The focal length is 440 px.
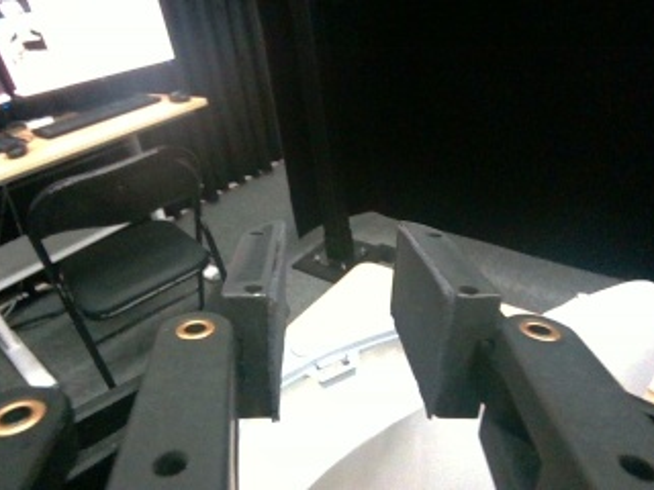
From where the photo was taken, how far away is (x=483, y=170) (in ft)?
5.022

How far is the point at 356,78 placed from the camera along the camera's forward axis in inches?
63.64

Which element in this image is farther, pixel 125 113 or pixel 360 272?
pixel 125 113

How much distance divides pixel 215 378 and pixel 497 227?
167.2 cm

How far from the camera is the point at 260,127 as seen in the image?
103.08 inches

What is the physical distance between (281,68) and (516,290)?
3.506 ft

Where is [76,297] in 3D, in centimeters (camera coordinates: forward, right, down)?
(111.0, -65.3, 13.6)

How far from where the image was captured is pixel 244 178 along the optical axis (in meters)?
2.637

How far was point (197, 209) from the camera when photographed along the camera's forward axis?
1186mm

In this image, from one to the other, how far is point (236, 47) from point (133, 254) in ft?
5.027

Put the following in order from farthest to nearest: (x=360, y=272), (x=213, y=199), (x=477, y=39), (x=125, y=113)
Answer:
(x=213, y=199)
(x=125, y=113)
(x=477, y=39)
(x=360, y=272)

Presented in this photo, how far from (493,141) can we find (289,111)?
27.05 inches

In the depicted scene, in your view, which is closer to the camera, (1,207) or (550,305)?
(550,305)

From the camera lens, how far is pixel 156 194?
1044 mm

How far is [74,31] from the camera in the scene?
1466 millimetres

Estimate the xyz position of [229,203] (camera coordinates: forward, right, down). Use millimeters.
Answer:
(2447, -545, -234)

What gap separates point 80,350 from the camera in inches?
61.58

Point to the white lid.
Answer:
(358, 429)
